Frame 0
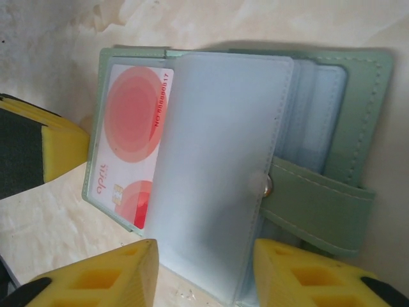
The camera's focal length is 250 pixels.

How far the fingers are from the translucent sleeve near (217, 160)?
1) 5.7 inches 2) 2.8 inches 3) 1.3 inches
3
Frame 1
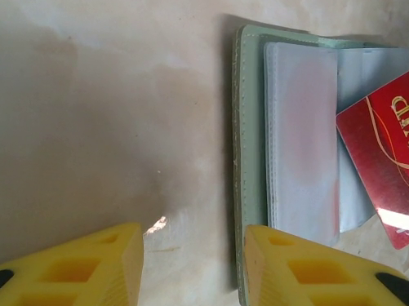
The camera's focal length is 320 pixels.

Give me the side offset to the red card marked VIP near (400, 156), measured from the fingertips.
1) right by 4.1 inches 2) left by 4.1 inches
1
